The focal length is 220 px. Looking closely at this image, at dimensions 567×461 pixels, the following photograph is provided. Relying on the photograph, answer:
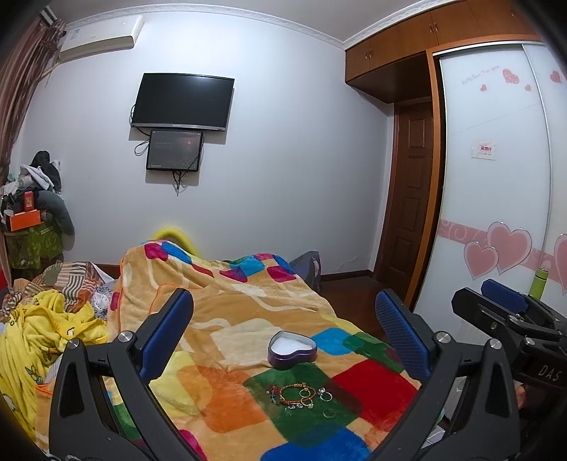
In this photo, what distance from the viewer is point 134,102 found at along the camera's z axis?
1141 mm

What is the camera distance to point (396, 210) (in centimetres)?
205.3

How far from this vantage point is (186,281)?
69.7 centimetres

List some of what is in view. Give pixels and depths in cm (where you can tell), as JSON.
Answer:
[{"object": "beaded orange bracelet", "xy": [292, 392]}, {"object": "sliding wardrobe", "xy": [496, 177]}, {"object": "purple heart-shaped tin", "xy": [292, 350], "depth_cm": 39.0}, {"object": "colourful blanket", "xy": [226, 397], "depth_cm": 24.8}]

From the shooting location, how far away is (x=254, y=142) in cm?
158.9

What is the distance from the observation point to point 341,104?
70.98 inches

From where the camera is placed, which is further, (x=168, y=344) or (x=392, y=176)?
(x=392, y=176)

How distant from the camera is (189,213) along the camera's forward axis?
59.96 inches

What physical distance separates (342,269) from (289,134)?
145.6 cm

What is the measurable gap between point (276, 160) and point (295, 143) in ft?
0.718

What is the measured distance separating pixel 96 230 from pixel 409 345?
1.904 meters

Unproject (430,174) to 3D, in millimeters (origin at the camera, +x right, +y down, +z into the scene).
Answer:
(1349, -503, 1639)

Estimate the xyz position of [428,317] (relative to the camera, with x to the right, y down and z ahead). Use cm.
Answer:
(90.1, 55.1, 105.9)

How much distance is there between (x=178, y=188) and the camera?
1447mm

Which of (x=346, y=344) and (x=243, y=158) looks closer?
(x=346, y=344)

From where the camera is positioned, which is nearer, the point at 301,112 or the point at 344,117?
the point at 301,112

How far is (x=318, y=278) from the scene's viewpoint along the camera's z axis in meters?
1.739

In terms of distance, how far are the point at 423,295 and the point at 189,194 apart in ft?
5.752
